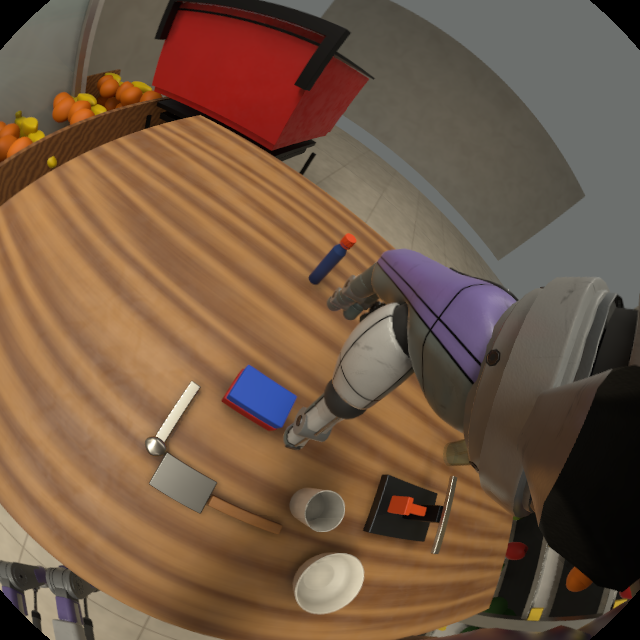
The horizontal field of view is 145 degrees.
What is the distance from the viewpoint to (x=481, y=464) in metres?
0.041

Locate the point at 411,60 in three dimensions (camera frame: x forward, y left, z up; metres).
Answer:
(3.107, -1.984, 5.628)

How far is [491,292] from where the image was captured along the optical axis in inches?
2.42

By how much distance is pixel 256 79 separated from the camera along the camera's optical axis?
26.29 inches

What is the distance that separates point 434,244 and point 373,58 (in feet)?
15.823

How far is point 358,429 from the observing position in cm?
40.0

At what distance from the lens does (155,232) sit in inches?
14.25

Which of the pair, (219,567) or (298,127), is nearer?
(219,567)

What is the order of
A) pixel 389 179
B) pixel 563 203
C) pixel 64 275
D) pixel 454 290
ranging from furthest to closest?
1. pixel 563 203
2. pixel 389 179
3. pixel 64 275
4. pixel 454 290

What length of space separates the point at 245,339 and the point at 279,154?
1.124m

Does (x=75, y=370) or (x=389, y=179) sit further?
(x=389, y=179)

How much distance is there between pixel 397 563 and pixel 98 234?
2.626 ft

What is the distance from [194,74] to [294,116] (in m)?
0.590

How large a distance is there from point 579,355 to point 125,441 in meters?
0.373

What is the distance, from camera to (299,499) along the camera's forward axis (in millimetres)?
273

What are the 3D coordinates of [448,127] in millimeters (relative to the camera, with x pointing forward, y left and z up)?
(3989, -2893, 4335)

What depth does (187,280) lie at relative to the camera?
36.2 cm

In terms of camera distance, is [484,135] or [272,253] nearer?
[272,253]

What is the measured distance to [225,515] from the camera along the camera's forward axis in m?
0.240

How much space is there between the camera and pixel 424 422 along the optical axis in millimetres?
486

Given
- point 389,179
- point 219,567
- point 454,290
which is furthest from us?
point 389,179

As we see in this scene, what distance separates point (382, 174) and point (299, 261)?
376.8 centimetres

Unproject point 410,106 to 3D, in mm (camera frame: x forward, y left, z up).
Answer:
(3975, -2034, 4799)
